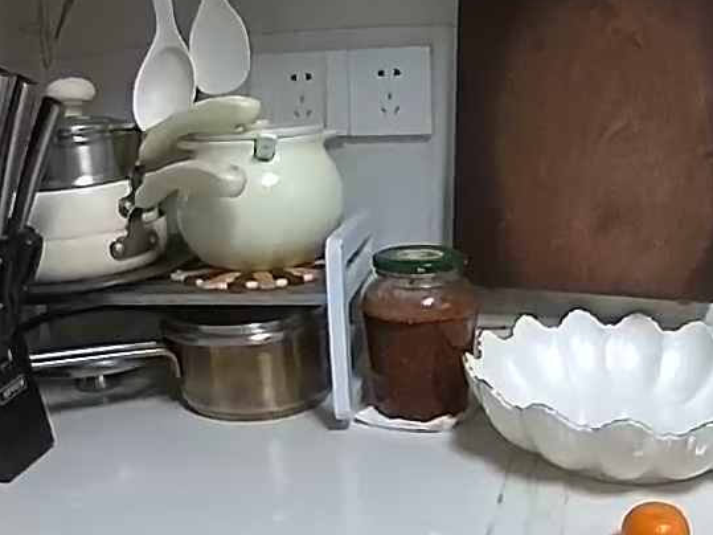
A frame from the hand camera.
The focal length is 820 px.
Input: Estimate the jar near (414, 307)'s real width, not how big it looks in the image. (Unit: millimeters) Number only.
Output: 94
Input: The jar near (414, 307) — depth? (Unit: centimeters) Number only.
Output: 69.2
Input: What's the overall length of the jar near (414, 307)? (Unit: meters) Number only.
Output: 0.155
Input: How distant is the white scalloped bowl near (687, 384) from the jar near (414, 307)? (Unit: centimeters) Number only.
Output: 27.6
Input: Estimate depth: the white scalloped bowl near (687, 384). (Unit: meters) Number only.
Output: 0.764
